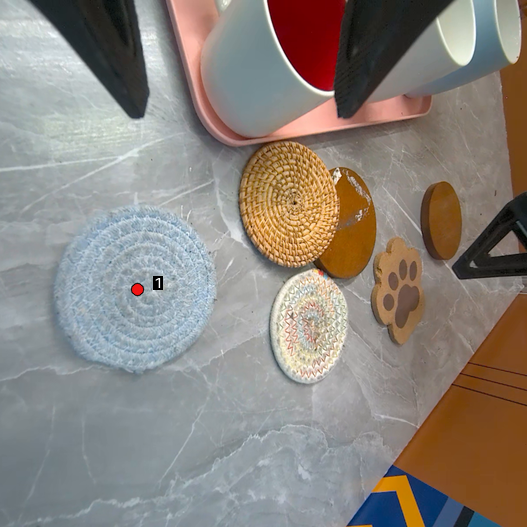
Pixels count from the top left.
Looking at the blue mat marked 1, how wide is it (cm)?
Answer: roughly 10.7 centimetres
